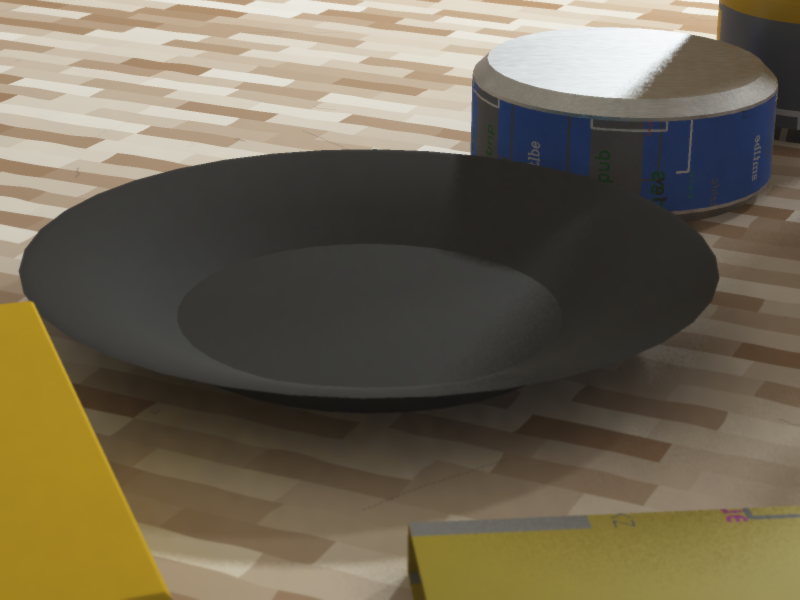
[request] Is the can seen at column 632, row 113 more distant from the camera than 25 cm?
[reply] yes
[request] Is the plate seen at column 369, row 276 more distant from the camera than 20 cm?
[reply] yes
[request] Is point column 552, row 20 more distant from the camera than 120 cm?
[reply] no
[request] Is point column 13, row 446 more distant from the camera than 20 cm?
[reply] yes
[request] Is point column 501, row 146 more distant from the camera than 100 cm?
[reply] no
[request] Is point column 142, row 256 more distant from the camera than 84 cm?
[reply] no
